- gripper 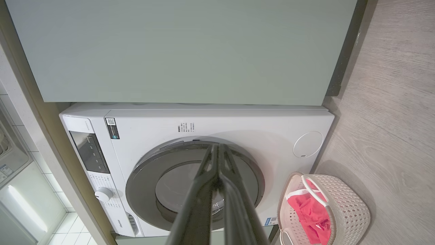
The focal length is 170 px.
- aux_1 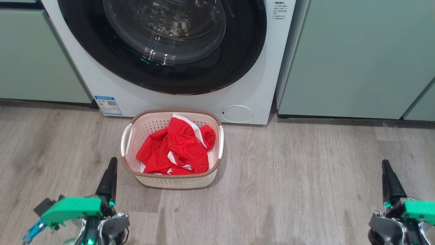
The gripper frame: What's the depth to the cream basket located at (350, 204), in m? 0.452 m
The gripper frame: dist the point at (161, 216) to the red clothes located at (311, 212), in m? 0.554 m
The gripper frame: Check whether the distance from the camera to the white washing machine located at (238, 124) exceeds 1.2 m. no
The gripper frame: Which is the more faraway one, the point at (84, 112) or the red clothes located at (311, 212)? the red clothes located at (311, 212)
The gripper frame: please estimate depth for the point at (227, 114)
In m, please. 0.502 m
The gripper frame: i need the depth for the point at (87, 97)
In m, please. 0.432 m
